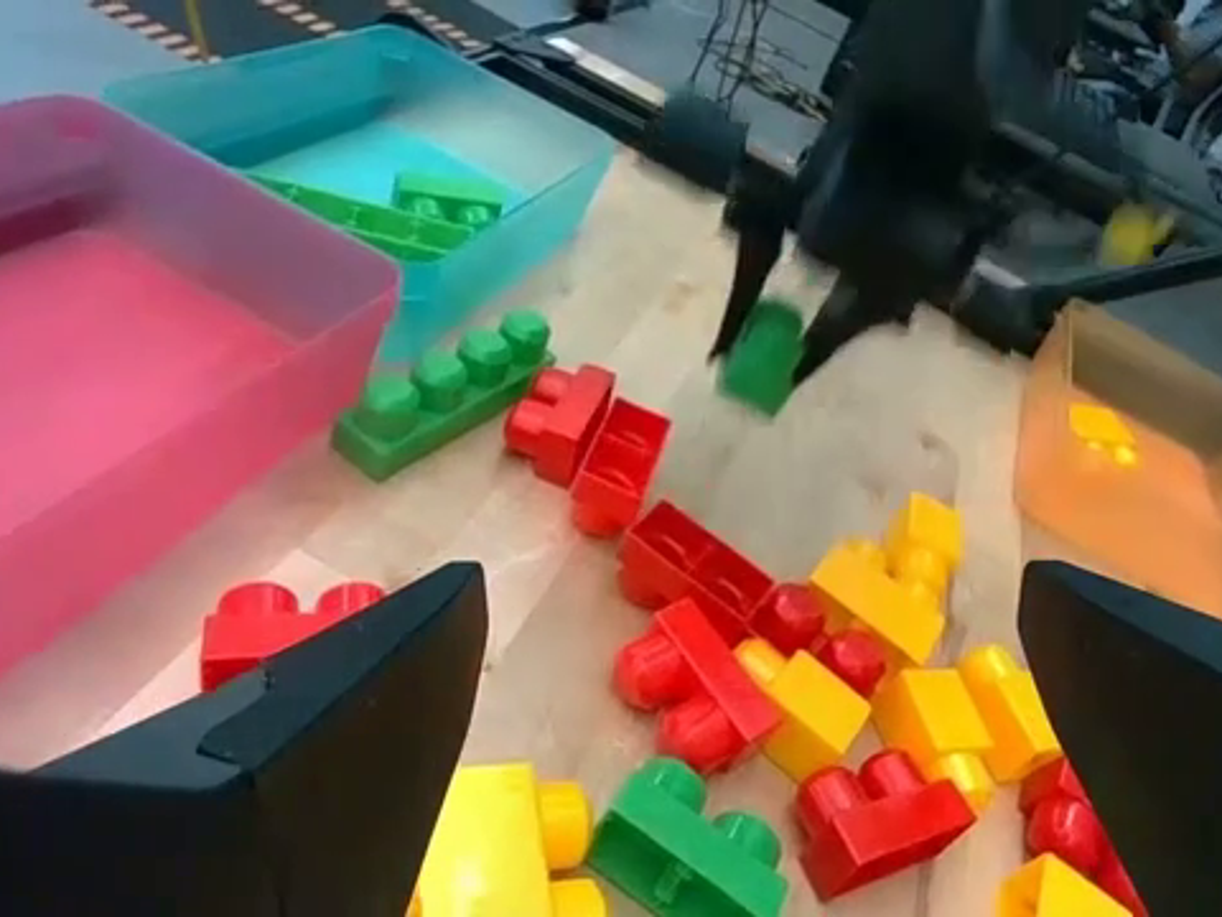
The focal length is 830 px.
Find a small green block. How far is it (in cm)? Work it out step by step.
Pixel: (418, 408)
Edges: (424, 357), (466, 430)
Span in pixels = √((466 − 424)² + (430 − 357)²) = 84 px
Physical span ≈ 4.1 cm
Distance = focal length × physical span ÷ span in pixels = 830 × 4.1 ÷ 84 = 40.5 cm
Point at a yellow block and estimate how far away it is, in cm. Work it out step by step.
Pixel: (1001, 686)
Edges: (980, 647), (1029, 773)
Span in pixels = √((1029 − 980)² + (773 − 647)²) = 135 px
Physical span ≈ 5.9 cm
Distance = focal length × physical span ÷ span in pixels = 830 × 5.9 ÷ 135 = 36.3 cm
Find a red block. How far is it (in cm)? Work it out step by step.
Pixel: (678, 673)
Edges: (644, 634), (739, 756)
Span in pixels = √((739 − 644)² + (756 − 634)²) = 155 px
Physical span ≈ 6.1 cm
Distance = focal length × physical span ÷ span in pixels = 830 × 6.1 ÷ 155 = 32.7 cm
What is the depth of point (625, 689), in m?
0.332
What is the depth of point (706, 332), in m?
0.568
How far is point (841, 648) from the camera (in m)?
0.359
